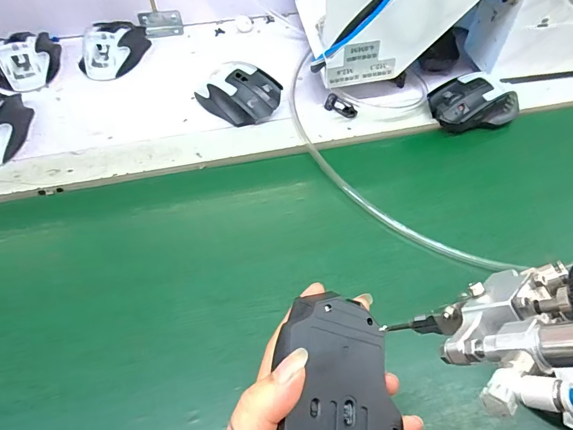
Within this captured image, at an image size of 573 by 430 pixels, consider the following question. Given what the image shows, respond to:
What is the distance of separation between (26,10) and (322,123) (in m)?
0.440

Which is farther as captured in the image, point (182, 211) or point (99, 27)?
point (99, 27)

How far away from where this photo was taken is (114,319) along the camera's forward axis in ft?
1.092

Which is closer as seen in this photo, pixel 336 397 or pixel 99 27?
pixel 336 397

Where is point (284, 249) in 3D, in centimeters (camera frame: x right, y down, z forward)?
(-0.1, 3.3, 36.6)

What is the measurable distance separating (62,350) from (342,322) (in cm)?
23.6

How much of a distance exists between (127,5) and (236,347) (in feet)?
1.669

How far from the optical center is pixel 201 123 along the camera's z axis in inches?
18.52

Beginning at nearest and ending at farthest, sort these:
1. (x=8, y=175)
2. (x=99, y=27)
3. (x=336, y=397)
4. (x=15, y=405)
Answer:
(x=336, y=397)
(x=15, y=405)
(x=8, y=175)
(x=99, y=27)

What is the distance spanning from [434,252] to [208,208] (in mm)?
221

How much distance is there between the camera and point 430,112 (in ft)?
1.525

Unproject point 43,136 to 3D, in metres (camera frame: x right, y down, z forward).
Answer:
(-0.277, -0.090, 0.463)

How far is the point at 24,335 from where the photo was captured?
1.064ft

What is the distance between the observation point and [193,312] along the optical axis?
13.18 inches

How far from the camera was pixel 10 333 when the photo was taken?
0.324 metres

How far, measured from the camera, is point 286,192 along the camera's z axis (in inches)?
15.98

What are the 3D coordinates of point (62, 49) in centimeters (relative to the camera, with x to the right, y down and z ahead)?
(-31.0, -23.1, 56.3)

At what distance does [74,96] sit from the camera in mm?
503

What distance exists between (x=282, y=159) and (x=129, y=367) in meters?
0.247

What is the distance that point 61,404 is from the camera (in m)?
0.296

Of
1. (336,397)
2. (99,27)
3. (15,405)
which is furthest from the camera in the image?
(99,27)

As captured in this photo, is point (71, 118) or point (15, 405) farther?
point (71, 118)

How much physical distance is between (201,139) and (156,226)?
122 millimetres
